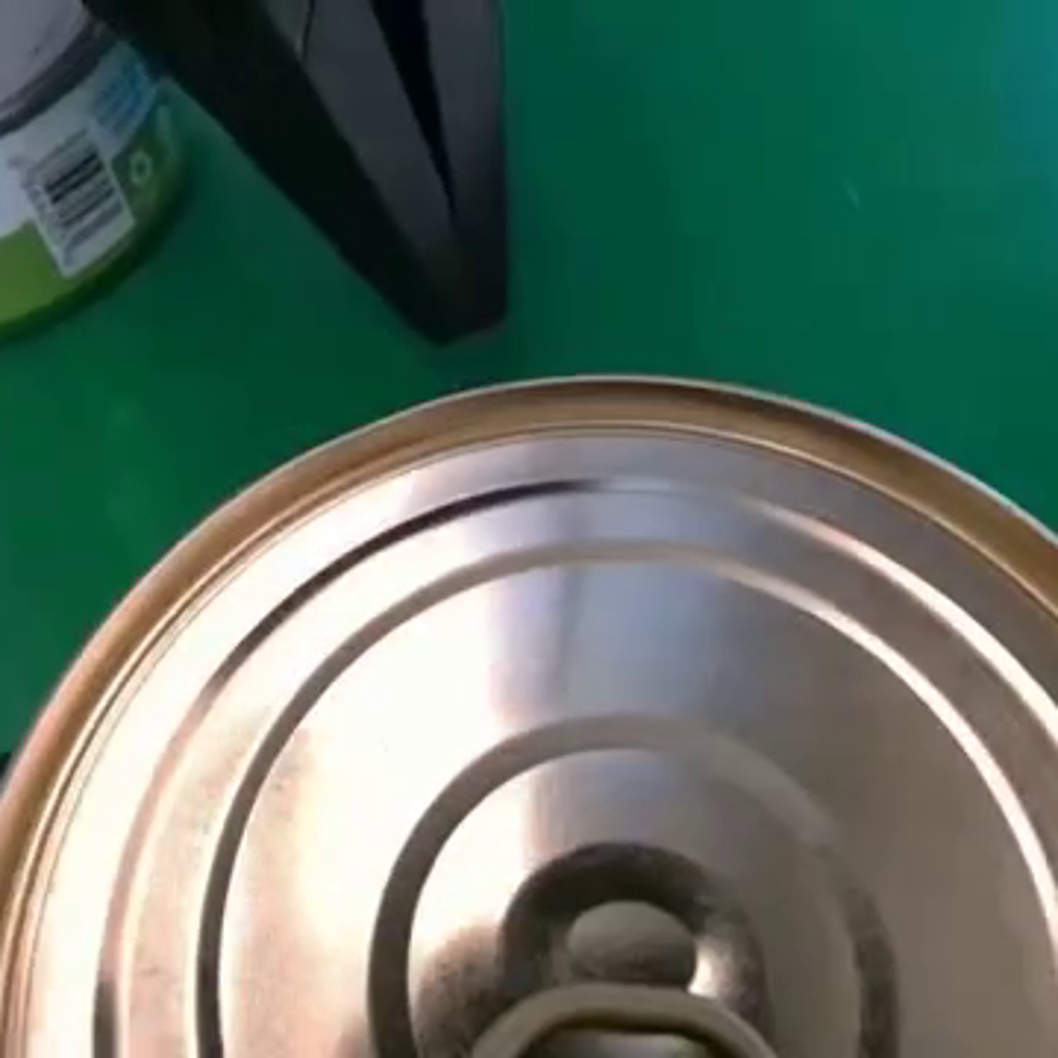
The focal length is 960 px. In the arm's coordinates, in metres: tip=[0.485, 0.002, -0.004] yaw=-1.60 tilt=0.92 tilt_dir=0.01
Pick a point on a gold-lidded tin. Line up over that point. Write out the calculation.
Gold-lidded tin: at (615, 656)
Where the gripper would land: (593, 695)
Gap right in the image ≈ 0.000 m
Gap up in the image ≈ -0.009 m (as if seen from straight overhead; perspective puts the point's pixel above the landing spot)
Image right, in the arm's axes = (cos(yaw), sin(yaw)) = (cos(-1.60), sin(-1.60)) = (-0.029, -1.000)
Image up, in the arm's axes = (-sin(yaw), cos(yaw)) = (1.000, -0.029)
Move = gap right × image right + gap up × image up = 0.000 × (-0.029, -1.000) + (-0.009) × (1.000, -0.029) = (-0.009, 0.000) m
Target = tip + move = (0.485, 0.002) + (-0.009, 0.000) = (0.476, 0.002) m
Length of the move = √((-0.009)² + 0.000²) = 0.009 m
Lined up to begin with (within 0.02 m)? 0.009 < 0.02, so yes
